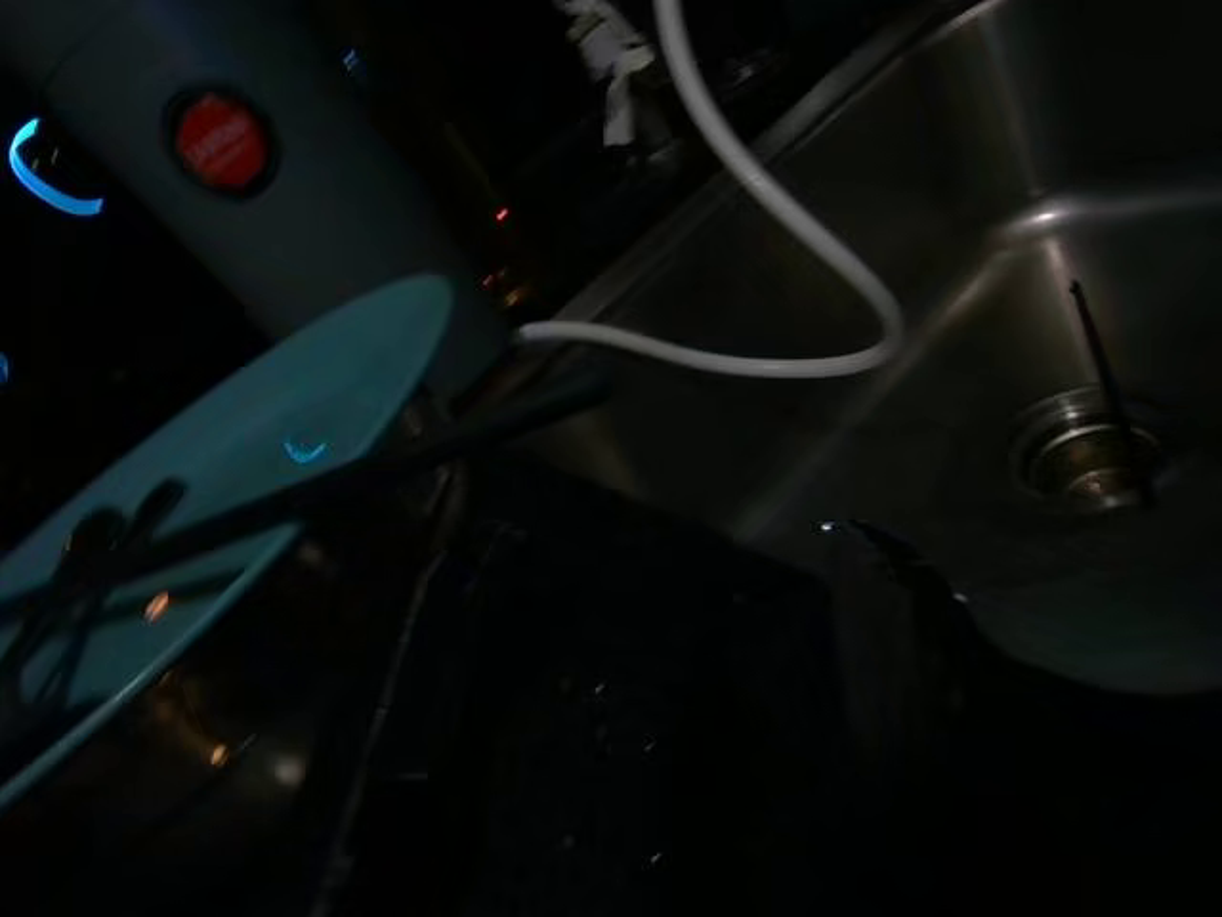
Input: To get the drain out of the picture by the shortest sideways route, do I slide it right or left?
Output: right
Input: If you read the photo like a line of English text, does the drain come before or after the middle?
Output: after
